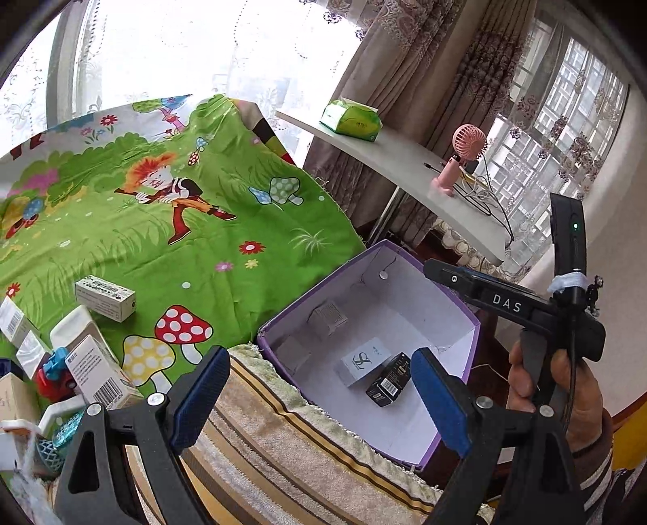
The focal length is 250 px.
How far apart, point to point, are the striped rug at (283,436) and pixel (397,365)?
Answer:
0.27 m.
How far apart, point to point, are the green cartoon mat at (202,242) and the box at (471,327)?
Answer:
0.46 m.
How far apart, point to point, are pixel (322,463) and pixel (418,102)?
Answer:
1.25 m.
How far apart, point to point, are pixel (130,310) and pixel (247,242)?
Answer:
0.18 m.
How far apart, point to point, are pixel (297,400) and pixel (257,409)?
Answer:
0.04 m.
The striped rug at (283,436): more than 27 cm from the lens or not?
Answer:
No.
